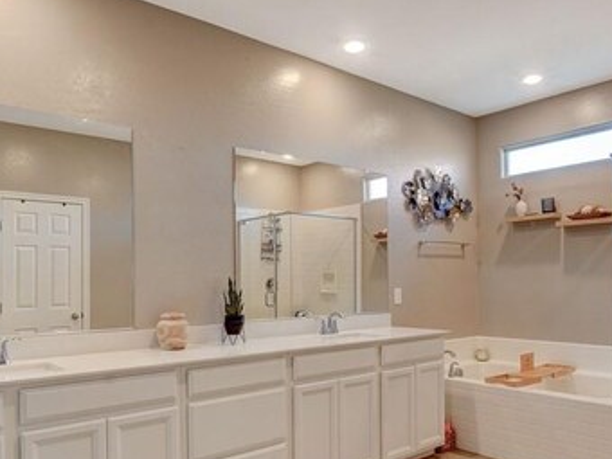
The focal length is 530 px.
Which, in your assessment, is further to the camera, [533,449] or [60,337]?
[533,449]

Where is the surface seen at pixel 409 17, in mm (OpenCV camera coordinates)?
(602, -1216, 3237)

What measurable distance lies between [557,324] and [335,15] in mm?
3007

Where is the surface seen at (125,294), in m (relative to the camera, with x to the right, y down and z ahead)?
(-0.95, 0.35, 2.75)

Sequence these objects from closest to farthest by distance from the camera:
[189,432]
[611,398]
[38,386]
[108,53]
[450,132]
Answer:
[38,386], [189,432], [108,53], [611,398], [450,132]

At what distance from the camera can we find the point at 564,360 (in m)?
4.24

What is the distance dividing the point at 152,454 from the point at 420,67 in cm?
312

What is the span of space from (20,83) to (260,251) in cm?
154

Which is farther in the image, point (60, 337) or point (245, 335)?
point (245, 335)

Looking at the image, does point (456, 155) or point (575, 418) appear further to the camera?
point (456, 155)

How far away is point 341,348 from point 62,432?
4.99 ft

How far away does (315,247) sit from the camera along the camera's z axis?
12.0ft

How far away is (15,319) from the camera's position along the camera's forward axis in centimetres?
240

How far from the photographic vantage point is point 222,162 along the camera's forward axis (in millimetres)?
3242

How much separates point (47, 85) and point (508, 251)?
149 inches

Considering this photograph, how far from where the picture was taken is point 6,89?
8.29ft

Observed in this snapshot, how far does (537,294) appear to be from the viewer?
14.7 ft

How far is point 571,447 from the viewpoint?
10.4ft

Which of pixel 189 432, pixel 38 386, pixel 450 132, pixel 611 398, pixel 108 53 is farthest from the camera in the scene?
pixel 450 132

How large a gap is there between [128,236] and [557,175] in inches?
137

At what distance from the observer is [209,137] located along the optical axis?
3202 millimetres

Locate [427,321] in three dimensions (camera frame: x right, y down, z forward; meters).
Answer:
(1.02, 0.78, 4.36)

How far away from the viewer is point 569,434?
10.4 ft
